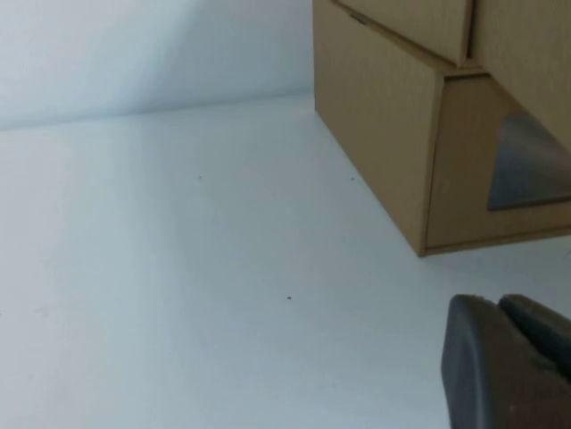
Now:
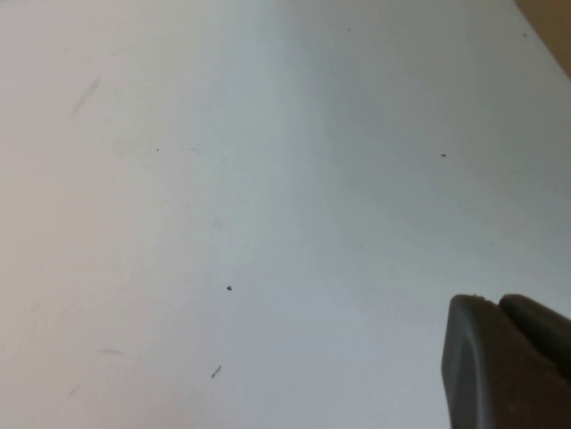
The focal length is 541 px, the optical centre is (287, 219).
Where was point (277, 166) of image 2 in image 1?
[133, 327]
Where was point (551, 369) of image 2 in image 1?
on the gripper
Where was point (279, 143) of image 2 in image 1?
[136, 302]
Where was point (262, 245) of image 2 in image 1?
[116, 416]
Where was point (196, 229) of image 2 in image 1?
[45, 406]
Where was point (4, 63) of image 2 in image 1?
out of view
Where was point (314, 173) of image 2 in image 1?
[171, 331]
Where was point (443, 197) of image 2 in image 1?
[294, 345]
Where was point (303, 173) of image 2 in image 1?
[160, 332]
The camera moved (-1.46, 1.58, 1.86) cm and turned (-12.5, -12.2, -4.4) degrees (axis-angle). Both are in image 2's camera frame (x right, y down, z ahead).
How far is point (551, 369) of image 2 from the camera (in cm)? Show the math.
Same point in image 1: it moves with the camera, so can't triangulate
Estimated depth: about 8.5 cm
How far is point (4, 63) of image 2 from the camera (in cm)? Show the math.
Same point in image 1: out of view, so can't triangulate
Estimated depth: about 36.8 cm
